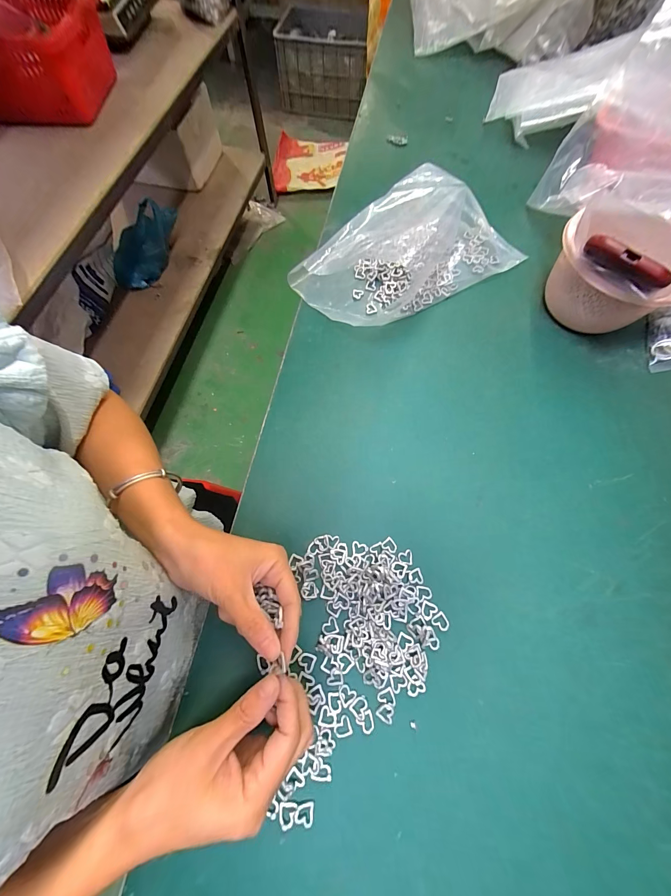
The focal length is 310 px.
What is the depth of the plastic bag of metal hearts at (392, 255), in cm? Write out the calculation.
Edges: (314, 309), (470, 189)
True size ≈ 25.6 cm
Size in the image = √((470 - 314)² + (309 - 189)²) = 197 px
Depth = focal length × true size / size in the image = 310 × 25.6 / 197 = 40.3 cm
